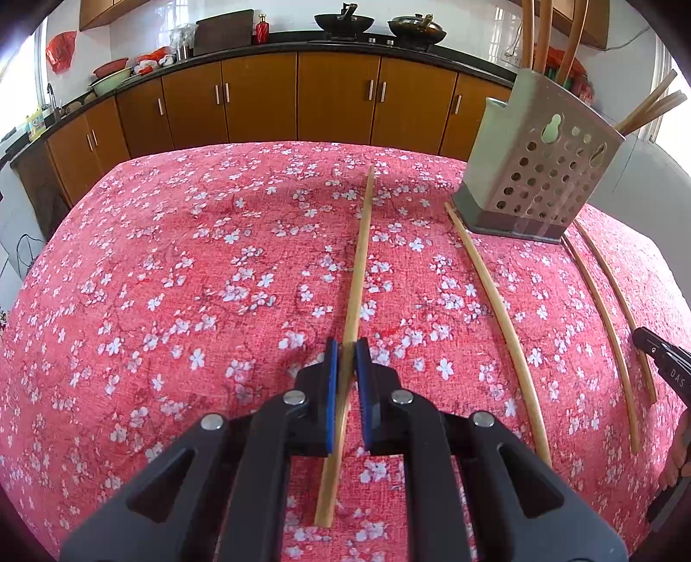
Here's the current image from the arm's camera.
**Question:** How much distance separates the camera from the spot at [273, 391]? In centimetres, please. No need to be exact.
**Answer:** I'd say 11 cm.

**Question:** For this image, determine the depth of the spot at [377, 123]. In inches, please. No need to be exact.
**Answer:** 44 in from the camera.

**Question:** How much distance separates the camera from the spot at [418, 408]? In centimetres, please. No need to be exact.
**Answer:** 7 cm, roughly.

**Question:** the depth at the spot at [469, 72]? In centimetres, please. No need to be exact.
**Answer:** That's 84 cm.

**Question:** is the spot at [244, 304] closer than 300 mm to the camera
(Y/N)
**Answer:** Y

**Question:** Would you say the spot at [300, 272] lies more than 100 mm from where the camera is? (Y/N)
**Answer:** Y

